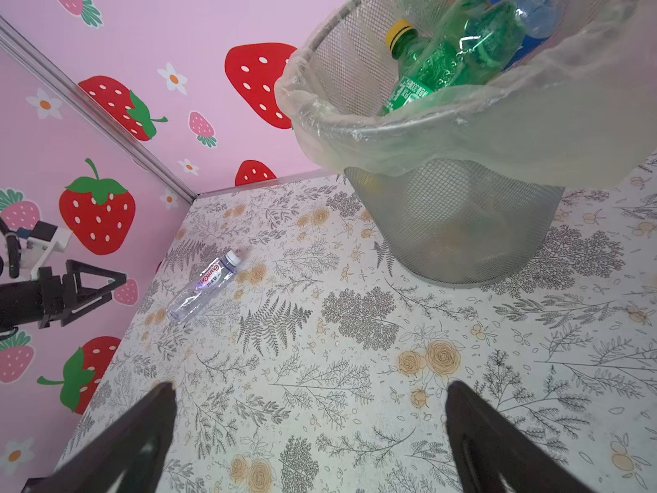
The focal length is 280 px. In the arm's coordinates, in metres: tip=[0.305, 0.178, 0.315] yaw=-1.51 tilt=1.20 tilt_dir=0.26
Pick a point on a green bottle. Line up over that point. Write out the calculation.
Green bottle: at (476, 43)
Where the gripper would land: (434, 457)
Offset right in the picture: about 0.143 m
Offset up in the picture: about 0.265 m
Picture right, in the arm's axes = (cos(yaw), sin(yaw)) = (cos(-1.51), sin(-1.51)) = (0.061, -0.998)
Picture up, in the arm's axes = (-sin(yaw), cos(yaw)) = (0.998, 0.061)
Move = offset right * picture right + offset up * picture up = 0.143 * (0.061, -0.998) + 0.265 * (0.998, 0.061) = (0.273, -0.127) m
New position = tip + move = (0.305, 0.178) + (0.273, -0.127) = (0.578, 0.051) m
Length of the move = sqrt(0.273^2 + (-0.127)^2) = 0.301 m
Lined up before the move (within 0.02 m)? 0.301 >= 0.02, so no
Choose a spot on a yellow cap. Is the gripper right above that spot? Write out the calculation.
Yellow cap: at (401, 26)
Where the gripper would land: (434, 457)
Offset right in the picture: about 0.097 m (measured in the arm's xy plane; from this camera angle, the point appears left of the landing spot)
Offset up in the picture: about 0.341 m
Picture right, in the arm's axes = (cos(yaw), sin(yaw)) = (cos(-1.51), sin(-1.51)) = (0.061, -0.998)
Picture up, in the arm's axes = (-sin(yaw), cos(yaw)) = (0.998, 0.061)
Move = offset right * picture right + offset up * picture up = 0.097 * (0.061, -0.998) + 0.341 * (0.998, 0.061) = (0.346, -0.076) m
New position = tip + move = (0.305, 0.178) + (0.346, -0.076) = (0.651, 0.102) m
Length of the move = sqrt(0.346^2 + (-0.076)^2) = 0.354 m
Lined up (within 0.02 m)? 0.354 >= 0.02, so no
